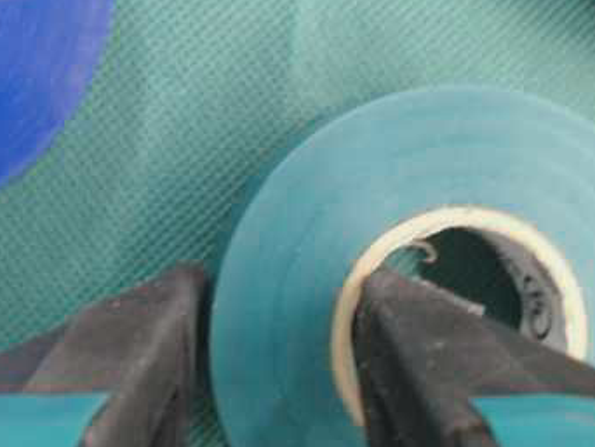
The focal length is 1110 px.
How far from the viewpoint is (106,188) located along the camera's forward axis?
16.4 cm

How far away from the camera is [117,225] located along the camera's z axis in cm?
16.4

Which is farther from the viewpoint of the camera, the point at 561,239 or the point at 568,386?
the point at 561,239

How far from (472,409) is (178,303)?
0.053 metres

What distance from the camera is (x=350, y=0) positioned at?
17.0cm

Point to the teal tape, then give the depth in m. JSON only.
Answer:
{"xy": [470, 181], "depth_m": 0.151}

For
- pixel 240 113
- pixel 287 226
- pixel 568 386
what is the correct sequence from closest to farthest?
pixel 568 386 < pixel 287 226 < pixel 240 113

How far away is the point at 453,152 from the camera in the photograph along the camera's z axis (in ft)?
0.494

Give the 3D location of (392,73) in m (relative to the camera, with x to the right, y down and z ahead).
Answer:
(0.015, -0.023, 0.172)

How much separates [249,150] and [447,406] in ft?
0.243

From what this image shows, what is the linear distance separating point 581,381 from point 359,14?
0.264 ft

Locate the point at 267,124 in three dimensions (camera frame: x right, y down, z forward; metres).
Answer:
(-0.005, -0.015, 0.168)

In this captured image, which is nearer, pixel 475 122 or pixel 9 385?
pixel 9 385

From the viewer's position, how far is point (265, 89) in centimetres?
16.8

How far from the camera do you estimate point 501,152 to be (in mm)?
152

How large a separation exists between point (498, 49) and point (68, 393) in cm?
9.9

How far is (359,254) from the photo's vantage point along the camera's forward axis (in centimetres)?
14.9

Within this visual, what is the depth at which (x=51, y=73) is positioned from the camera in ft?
0.470
